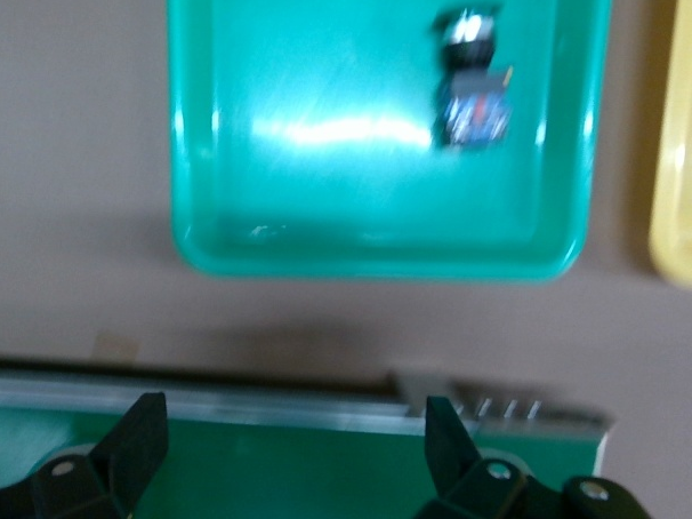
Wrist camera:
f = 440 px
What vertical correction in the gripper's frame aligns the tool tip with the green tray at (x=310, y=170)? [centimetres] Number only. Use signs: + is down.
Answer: -9.4
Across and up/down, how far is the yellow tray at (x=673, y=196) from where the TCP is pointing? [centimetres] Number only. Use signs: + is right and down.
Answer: 22.0, -7.8
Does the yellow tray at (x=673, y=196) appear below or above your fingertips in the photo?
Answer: above
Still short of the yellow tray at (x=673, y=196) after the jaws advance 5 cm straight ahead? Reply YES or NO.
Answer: YES
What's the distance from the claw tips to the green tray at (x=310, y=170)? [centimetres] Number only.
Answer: 16.3
